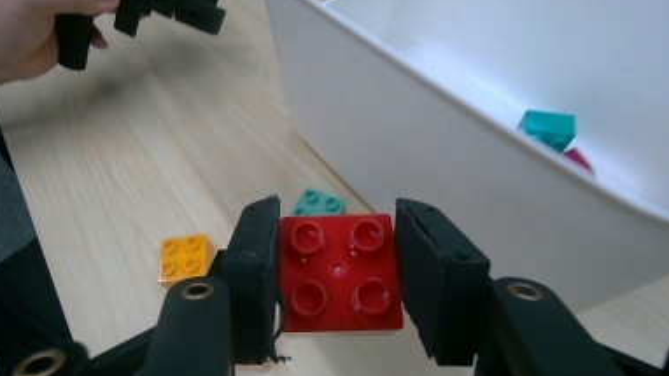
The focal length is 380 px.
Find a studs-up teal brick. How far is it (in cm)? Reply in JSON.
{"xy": [549, 126], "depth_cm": 26.2}
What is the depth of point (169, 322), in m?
0.06
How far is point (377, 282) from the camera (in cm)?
9.6
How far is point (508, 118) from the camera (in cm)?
30.7
